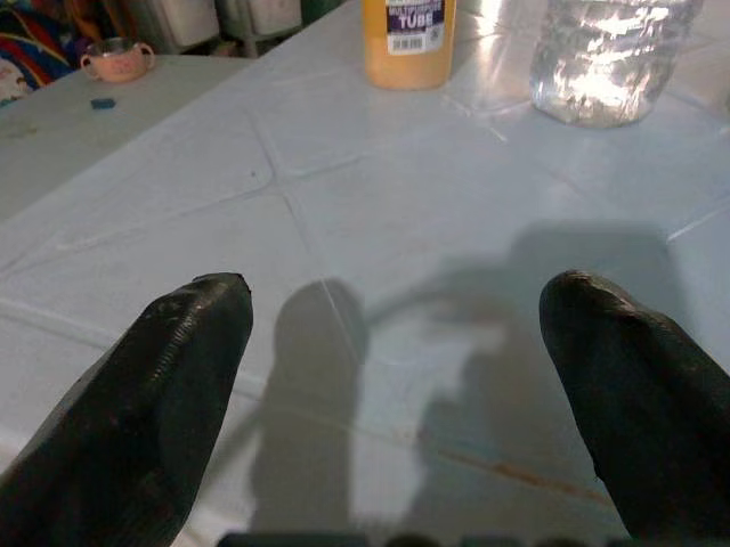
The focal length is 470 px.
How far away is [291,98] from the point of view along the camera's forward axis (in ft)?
0.89

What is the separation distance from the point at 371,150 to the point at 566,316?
0.15m

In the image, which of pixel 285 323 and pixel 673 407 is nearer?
pixel 673 407

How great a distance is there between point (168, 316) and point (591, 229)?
0.15m

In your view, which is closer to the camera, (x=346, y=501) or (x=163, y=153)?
(x=346, y=501)

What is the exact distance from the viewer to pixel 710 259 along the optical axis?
0.505 feet

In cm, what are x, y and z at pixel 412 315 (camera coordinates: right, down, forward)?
(1.4, 1.3, 14.2)

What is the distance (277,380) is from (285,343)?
0.49 inches

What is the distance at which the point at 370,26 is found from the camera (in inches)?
10.04

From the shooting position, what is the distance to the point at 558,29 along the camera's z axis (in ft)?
0.68

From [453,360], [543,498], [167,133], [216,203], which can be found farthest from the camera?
[167,133]

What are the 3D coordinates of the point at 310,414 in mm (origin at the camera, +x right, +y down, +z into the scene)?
(-15, 37, 121)

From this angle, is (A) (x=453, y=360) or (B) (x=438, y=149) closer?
(A) (x=453, y=360)

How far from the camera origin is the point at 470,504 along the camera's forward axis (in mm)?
102

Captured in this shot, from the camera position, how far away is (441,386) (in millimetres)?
123

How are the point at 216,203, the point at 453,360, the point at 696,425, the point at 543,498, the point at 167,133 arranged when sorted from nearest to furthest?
the point at 696,425 < the point at 543,498 < the point at 453,360 < the point at 216,203 < the point at 167,133

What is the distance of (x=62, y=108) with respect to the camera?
893 mm

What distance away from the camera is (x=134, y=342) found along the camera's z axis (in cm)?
7.0

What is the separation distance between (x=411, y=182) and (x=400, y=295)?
66 millimetres

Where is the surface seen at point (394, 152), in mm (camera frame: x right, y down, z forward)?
(12, -56, 216)

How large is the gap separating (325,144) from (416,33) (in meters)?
0.09

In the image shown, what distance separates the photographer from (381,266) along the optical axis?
15.8 cm

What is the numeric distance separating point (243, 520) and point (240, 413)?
0.088ft
